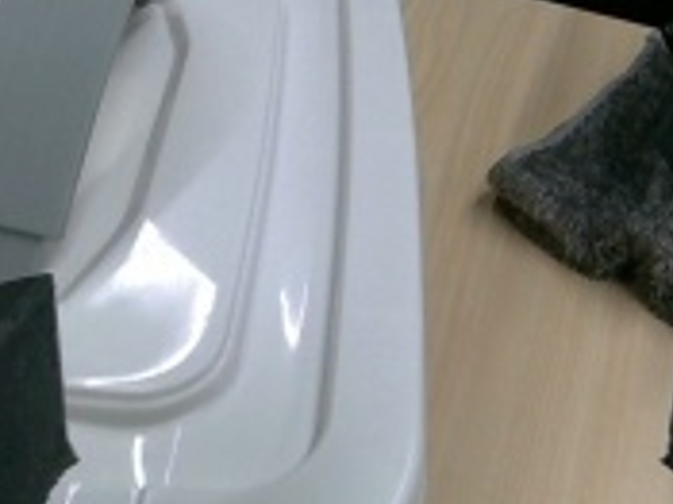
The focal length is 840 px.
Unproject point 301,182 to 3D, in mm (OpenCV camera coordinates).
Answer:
(-8, -16, 196)

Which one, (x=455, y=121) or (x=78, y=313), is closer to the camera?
(x=78, y=313)

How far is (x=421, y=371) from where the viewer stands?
15.3cm

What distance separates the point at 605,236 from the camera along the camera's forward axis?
0.359 metres

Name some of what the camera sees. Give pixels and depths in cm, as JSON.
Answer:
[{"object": "grey handle strap", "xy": [40, 78], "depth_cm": 16.0}]

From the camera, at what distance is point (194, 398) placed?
0.147m

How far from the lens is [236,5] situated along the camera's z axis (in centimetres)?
25.0

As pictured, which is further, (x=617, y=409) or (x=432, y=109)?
(x=432, y=109)

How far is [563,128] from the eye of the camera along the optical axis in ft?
1.395

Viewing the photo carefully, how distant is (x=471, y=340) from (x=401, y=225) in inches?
6.59

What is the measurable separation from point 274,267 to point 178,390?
0.127 feet

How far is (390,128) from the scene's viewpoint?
0.207m

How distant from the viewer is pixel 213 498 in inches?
5.07

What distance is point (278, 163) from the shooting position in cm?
20.1

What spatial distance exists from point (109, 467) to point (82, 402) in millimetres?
13

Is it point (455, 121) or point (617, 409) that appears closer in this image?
point (617, 409)

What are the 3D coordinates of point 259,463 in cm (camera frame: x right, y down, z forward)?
(-1.3, 3.6, 14.2)

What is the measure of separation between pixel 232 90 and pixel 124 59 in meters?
0.030
